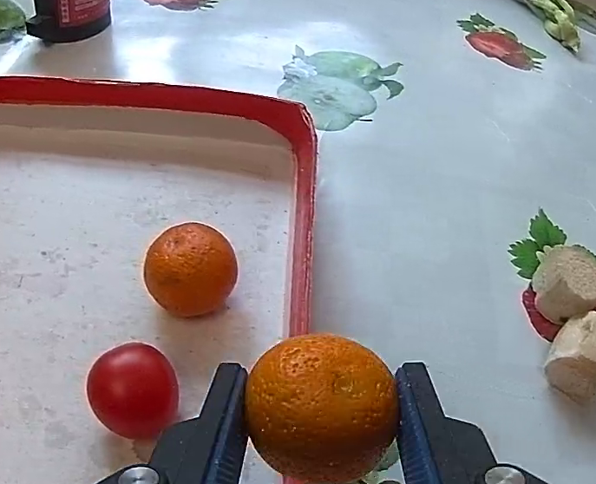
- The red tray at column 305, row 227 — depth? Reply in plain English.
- Maybe 0.217 meters.
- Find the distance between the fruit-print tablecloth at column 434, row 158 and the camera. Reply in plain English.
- Roughly 0.299 meters from the viewpoint.
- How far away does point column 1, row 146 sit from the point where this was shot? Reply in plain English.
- I'd estimate 0.264 meters.
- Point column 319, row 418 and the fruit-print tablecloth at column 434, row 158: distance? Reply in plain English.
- I get 0.226 meters.
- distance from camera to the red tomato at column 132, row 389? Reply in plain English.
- Close to 0.164 meters.
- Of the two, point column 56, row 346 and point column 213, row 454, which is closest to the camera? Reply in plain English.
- Point column 213, row 454 is the nearer one.
